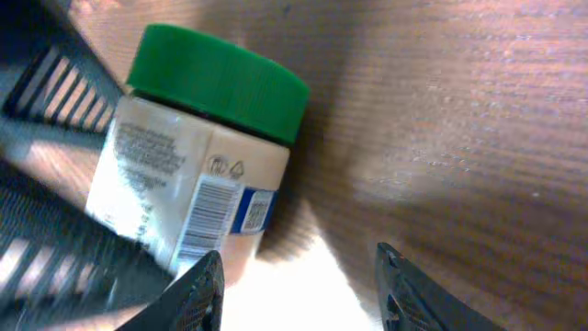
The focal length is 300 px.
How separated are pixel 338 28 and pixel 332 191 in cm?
7.1

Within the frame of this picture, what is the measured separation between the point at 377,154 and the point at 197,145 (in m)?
0.065

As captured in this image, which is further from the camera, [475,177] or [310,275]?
[310,275]

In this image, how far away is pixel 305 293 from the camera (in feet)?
0.398

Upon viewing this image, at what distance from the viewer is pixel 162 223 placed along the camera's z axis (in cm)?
9.2

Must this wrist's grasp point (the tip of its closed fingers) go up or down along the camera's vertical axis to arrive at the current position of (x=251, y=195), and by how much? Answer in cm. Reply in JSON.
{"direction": "up", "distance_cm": 2.4}

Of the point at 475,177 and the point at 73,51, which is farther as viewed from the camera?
the point at 73,51

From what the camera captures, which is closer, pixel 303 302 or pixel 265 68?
pixel 265 68

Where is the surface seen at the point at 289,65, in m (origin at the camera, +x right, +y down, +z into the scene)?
(-0.001, -0.047, 0.144)

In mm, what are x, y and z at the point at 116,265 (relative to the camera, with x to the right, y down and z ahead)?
(-49, 28, 82)

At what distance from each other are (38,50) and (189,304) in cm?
11.5

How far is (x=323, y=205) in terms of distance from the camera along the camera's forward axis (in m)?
0.122

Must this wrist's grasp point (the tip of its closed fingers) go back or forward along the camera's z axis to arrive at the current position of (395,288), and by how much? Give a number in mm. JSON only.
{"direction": "back", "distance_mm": 17}

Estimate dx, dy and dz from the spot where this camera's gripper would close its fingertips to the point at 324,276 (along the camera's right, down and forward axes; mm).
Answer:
(13, 9, 23)

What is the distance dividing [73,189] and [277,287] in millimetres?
244

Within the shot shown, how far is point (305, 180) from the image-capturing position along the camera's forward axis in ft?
0.423

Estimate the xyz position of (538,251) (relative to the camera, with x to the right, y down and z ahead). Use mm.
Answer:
(68, 24, 81)

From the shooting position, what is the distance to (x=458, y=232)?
9.3 centimetres

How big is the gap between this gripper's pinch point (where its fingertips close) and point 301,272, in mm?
31

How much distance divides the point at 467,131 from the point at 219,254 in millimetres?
90

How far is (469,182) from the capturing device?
3.68 inches

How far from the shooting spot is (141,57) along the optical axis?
97mm

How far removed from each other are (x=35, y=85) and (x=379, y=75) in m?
0.137

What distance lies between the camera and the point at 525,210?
84 millimetres

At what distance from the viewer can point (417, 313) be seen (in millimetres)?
66
